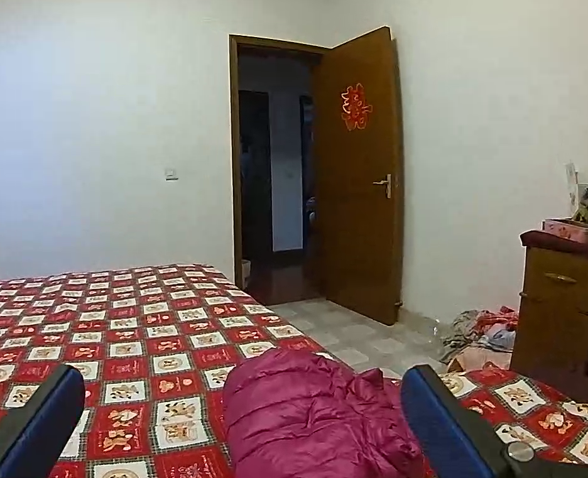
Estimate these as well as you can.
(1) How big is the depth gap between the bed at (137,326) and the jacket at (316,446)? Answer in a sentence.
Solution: Depth-wise, the bed at (137,326) exceeds the jacket at (316,446) by 0.52 m.
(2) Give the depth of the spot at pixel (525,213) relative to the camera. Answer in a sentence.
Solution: The distance between the lens and the spot at pixel (525,213) is 1.71 m.
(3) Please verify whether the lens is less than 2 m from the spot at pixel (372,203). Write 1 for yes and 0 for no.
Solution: 0
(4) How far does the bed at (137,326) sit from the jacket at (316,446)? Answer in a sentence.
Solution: The jacket at (316,446) and the bed at (137,326) are 0.68 m apart.
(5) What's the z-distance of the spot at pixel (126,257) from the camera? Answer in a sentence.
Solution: The depth of the spot at pixel (126,257) is 2.37 m.
